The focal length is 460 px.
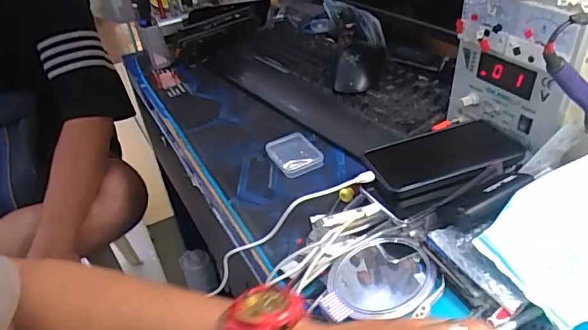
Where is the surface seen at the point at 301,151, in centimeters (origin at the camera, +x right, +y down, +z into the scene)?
(1.0, -1.8, 61.9)

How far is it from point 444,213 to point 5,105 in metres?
0.886

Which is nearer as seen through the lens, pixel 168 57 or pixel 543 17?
pixel 543 17

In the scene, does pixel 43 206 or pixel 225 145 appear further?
pixel 43 206

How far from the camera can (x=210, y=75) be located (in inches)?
34.44

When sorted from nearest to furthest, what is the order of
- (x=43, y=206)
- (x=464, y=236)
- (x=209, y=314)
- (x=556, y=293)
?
(x=209, y=314)
(x=556, y=293)
(x=464, y=236)
(x=43, y=206)

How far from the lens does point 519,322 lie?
38.5 centimetres

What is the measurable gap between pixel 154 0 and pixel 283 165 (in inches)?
18.86

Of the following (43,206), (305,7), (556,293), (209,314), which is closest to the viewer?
(209,314)

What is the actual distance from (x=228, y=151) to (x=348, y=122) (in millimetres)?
177

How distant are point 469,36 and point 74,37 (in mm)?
718

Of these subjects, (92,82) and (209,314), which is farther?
(92,82)

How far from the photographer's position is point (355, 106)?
0.647 m

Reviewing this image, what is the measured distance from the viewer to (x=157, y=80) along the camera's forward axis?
87.9 centimetres

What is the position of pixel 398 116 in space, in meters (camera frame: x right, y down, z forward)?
(0.140, -0.065, 0.619)

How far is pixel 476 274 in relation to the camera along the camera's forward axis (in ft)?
1.298

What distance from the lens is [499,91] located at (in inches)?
20.56

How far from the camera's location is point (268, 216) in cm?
53.2

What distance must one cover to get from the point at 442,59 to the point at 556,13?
0.242 m

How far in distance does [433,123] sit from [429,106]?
45 mm

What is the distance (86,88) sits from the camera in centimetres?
91.7

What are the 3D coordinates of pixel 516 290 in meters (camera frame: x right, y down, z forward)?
(0.180, 0.102, 0.375)

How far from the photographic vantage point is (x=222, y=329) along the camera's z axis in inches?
12.26
